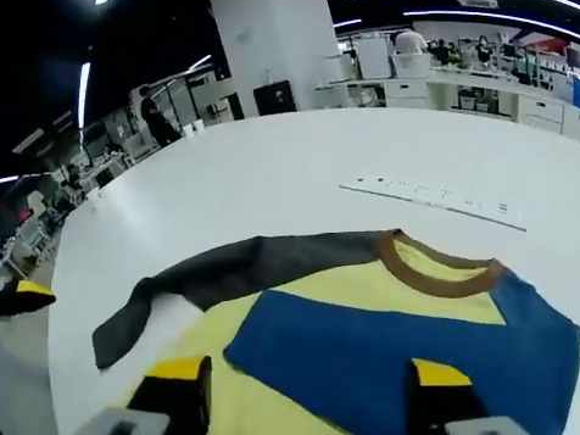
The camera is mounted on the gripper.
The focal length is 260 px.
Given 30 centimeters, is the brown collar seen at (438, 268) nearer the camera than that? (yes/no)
yes
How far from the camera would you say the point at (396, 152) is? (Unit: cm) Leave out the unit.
49
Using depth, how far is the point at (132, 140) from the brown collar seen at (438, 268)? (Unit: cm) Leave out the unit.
536
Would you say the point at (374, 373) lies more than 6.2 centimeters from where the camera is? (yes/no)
yes
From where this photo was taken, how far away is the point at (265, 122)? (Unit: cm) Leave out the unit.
114
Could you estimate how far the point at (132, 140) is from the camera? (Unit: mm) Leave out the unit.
4179
